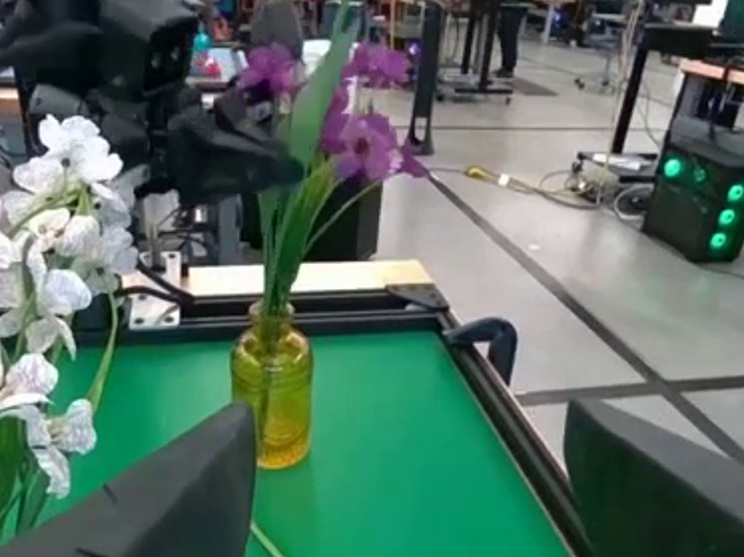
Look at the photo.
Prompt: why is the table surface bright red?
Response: it isn't red, the table surface is green.

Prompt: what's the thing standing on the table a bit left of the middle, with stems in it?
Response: it's a yellow glass vase holding purple flowers.

Prompt: Measured only along the gripper's pointing direction, how far away from the fingertips is the small yellow vase seen at <272, 386>? No need to be exact.
Response: 35 centimetres

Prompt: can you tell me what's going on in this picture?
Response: a robot's gripper camera looks over a green table with a yellow vase of purple flowers, white flowers at the left, and a busy workshop-like room behind.

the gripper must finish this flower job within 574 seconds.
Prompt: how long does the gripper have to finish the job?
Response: it has 574 seconds to finish.

